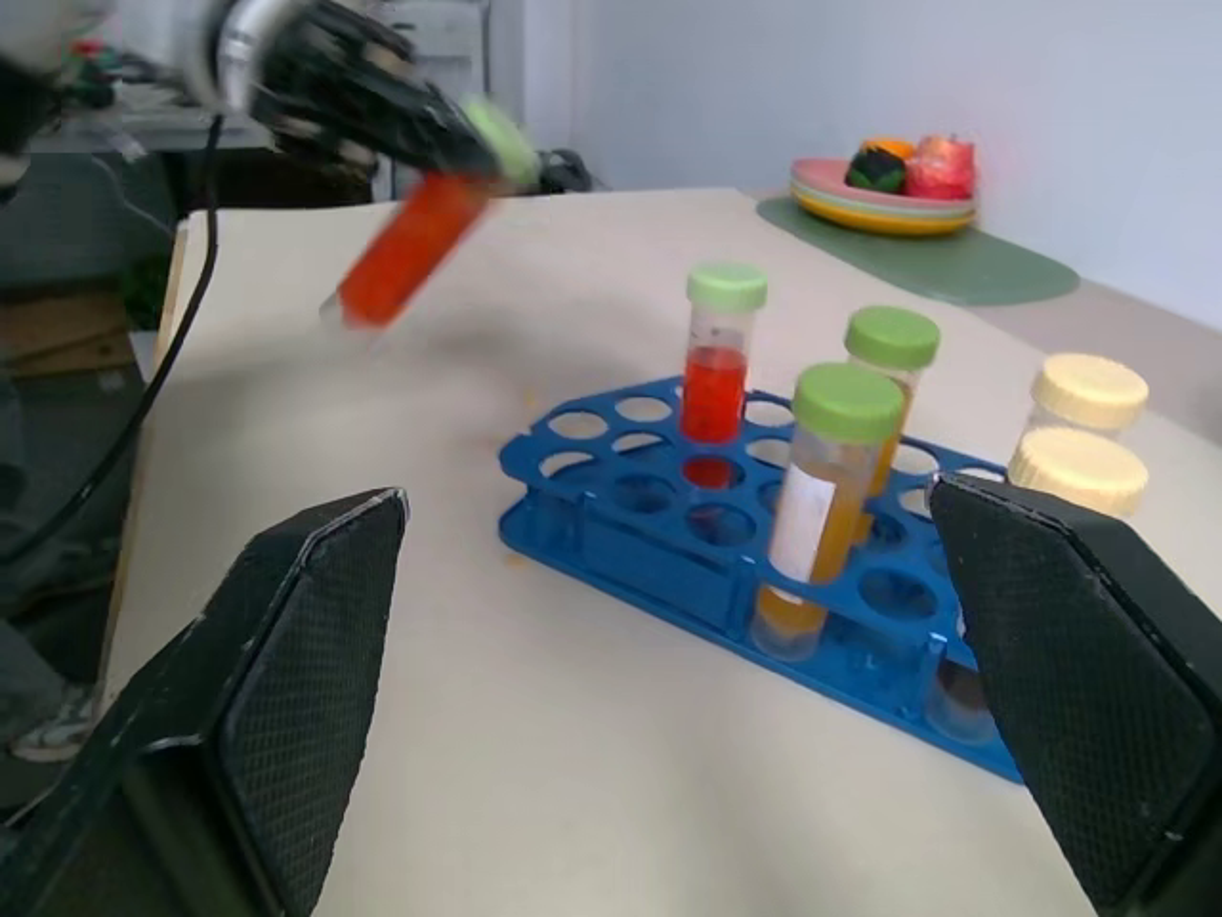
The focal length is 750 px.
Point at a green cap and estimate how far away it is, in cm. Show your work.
Position in the image: (892, 339)
Edges: (849, 329), (937, 347)
Apparent size = √((937 - 849)² + (347 - 329)²) = 90 px
Actual size ≈ 3.2 cm
Distance from the camera = focal length · actual size / apparent size = 750 · 3.2 / 90 = 26.7 cm
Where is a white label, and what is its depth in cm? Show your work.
Position in the image: (804, 505)
Edges: (778, 516), (822, 530)
Apparent size = √((822 - 778)² + (530 - 516)²) = 46 px
Actual size ≈ 1.5 cm
Distance from the camera = focal length · actual size / apparent size = 750 · 1.5 / 46 = 24.5 cm
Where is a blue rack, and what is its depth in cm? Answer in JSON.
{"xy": [608, 514], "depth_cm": 30.5}
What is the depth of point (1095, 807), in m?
0.068
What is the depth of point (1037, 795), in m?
0.077
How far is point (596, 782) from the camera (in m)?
0.252
